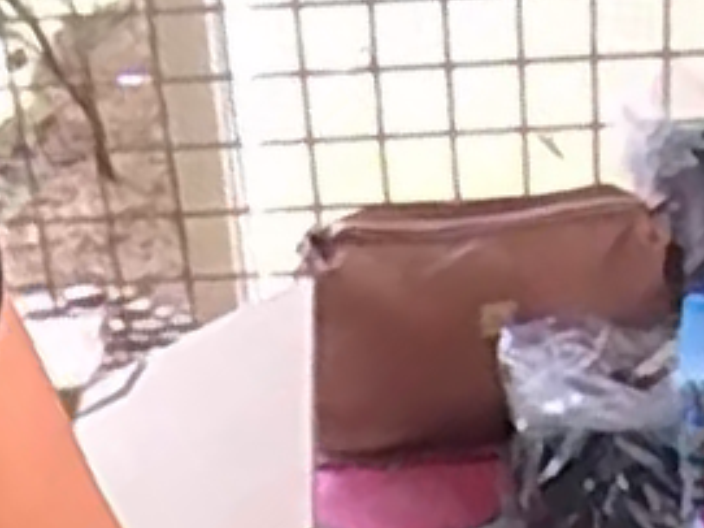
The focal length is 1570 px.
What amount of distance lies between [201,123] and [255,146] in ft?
0.144

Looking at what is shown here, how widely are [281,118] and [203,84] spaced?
2.46 inches

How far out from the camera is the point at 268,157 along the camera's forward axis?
46.34 inches

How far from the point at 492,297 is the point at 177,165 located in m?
0.292

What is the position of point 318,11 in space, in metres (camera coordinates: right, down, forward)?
(-0.024, -0.182, 1.148)

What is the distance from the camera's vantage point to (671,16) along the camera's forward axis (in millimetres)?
1128

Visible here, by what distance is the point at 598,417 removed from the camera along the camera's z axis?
0.873 metres

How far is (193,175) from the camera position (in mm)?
1169

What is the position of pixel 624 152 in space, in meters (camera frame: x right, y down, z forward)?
(0.196, -0.080, 1.116)

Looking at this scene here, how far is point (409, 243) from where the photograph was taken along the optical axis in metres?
1.020

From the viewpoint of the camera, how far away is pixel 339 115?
3.865ft

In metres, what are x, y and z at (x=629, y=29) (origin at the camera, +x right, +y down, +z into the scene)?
(0.201, -0.169, 1.127)

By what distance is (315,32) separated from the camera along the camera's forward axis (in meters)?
1.156

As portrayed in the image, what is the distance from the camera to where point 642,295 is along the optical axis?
101.4 centimetres

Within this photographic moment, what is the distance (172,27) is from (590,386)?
442mm

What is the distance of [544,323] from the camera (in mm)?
953

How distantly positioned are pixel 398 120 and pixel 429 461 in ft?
1.019

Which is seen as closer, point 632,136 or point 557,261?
point 557,261

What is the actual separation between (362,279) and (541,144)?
0.236 meters
